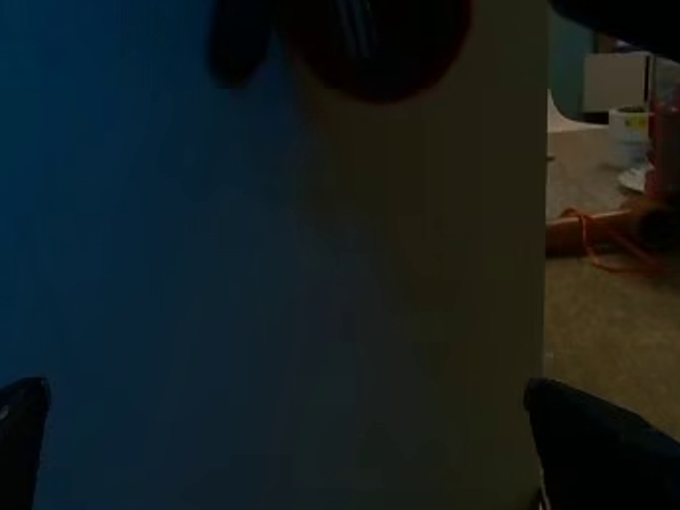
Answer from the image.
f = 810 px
Q1. Depth estimate for the surface at (167, 161), please. Give it in cm.
A1. 18

Q2. Quick one: depth of the surface at (261, 194) in cm?
A2. 21

Q3. Can you tell how far the surface at (279, 84) is from the camera in cm?
A3. 21

Q4. Where along the depth axis is the surface at (321, 87), counting from the camera in cm?
A4. 22

Q5. For this image, determine the depth of the surface at (240, 165). Give it in cm.
A5. 20

Q6. From this vantage point, how far off is the surface at (590, 269) in cm?
A6. 67

Q7. is the surface at (350, 93) closer than 10 cm to the camera
(Y/N)
A7. N.

Q8. What is the direct line distance between the surface at (590, 269) and the surface at (261, 194) in cm?
A8. 51

